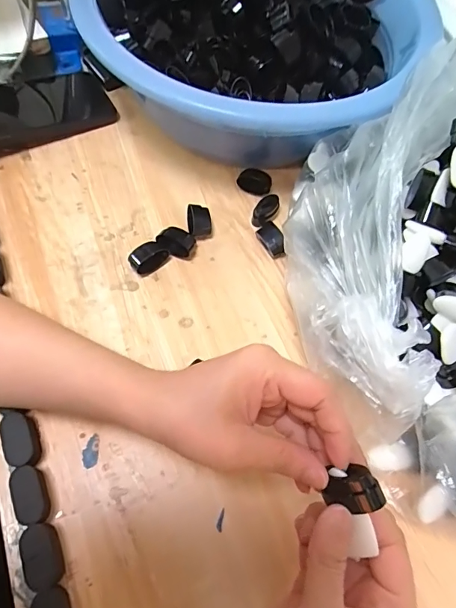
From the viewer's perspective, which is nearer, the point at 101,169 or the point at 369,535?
the point at 369,535

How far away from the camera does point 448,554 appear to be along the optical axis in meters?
0.293

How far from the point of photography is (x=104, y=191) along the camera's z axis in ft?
1.373

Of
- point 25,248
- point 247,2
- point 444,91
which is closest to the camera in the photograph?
point 444,91

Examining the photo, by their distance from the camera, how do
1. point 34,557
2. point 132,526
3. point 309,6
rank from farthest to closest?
point 309,6 → point 132,526 → point 34,557

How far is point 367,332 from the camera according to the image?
0.236 m

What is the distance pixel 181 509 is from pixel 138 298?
0.563 ft

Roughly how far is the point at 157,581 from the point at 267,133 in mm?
362

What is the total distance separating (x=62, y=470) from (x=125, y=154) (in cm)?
31.4

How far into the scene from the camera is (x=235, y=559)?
0.284 meters

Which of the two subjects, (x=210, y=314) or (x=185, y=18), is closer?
(x=210, y=314)

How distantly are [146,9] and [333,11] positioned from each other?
19.3cm

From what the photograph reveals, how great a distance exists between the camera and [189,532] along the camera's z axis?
0.950 feet

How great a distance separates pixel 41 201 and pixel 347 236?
29.3cm

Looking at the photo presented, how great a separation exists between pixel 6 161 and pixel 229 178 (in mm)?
225

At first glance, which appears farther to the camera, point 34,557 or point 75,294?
point 75,294

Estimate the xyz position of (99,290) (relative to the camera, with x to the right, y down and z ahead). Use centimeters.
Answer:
(-11.3, -1.2, 36.5)

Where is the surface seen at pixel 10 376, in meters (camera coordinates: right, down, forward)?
(-0.131, 0.043, 0.251)

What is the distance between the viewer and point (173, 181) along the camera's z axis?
17.06 inches

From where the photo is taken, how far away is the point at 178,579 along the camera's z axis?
277 millimetres

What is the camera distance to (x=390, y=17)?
1.522ft

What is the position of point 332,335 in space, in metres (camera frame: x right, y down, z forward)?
(0.061, 0.019, 0.244)

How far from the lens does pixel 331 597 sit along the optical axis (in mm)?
191
